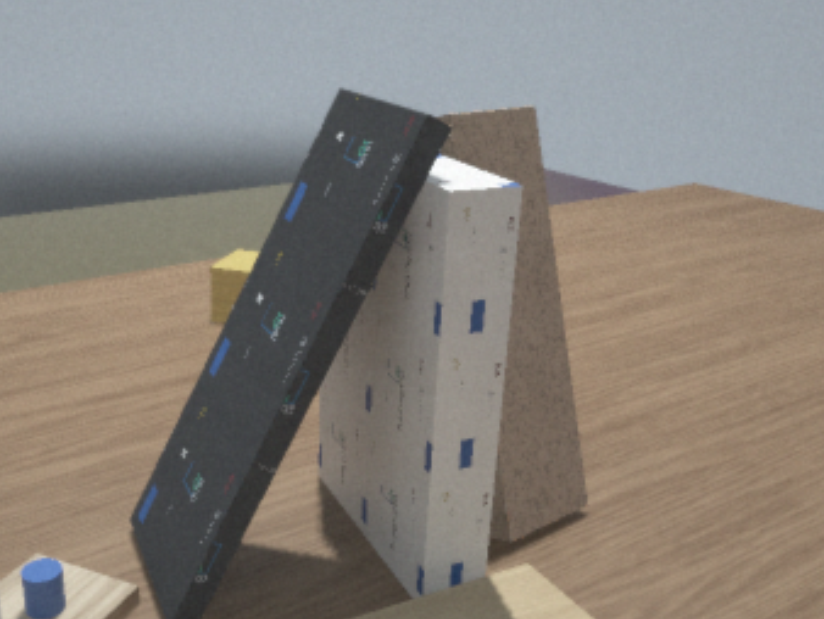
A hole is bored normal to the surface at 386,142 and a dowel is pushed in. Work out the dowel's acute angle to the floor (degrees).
Approx. 28°
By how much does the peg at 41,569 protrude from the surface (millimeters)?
Approx. 19 mm
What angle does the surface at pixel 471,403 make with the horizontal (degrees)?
Approx. 90°
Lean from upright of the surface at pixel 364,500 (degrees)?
Approx. 0°
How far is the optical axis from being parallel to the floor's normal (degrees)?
Approx. 71°
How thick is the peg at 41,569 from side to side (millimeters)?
Approx. 17 mm
